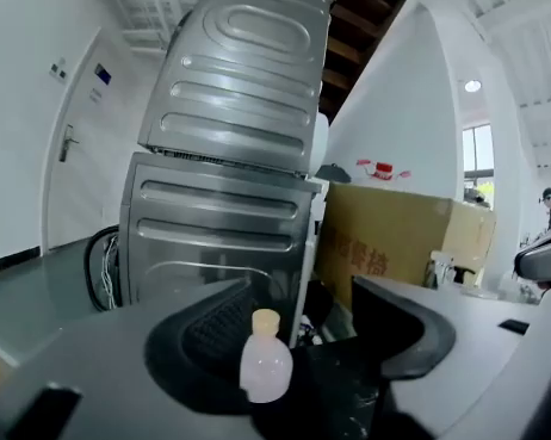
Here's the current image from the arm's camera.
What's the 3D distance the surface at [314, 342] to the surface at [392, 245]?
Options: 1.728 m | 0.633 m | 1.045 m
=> 0.633 m
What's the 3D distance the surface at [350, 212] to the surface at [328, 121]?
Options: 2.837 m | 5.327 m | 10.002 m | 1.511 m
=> 1.511 m
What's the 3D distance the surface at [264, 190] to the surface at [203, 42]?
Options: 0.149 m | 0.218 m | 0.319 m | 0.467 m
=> 0.467 m
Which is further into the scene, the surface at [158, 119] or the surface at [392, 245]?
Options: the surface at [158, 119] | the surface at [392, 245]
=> the surface at [392, 245]
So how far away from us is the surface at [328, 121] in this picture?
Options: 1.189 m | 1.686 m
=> 1.686 m
